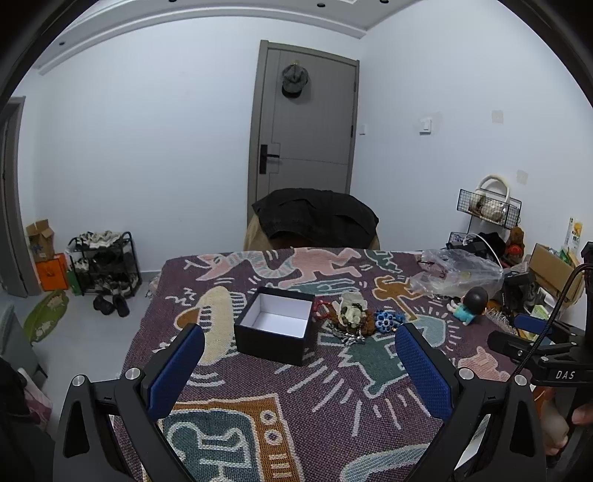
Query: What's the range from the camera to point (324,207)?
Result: Approx. 34.0 in
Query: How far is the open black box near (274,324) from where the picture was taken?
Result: Approx. 15.8 in
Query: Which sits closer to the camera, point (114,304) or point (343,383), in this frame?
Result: Point (343,383)
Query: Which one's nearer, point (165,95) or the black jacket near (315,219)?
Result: The black jacket near (315,219)
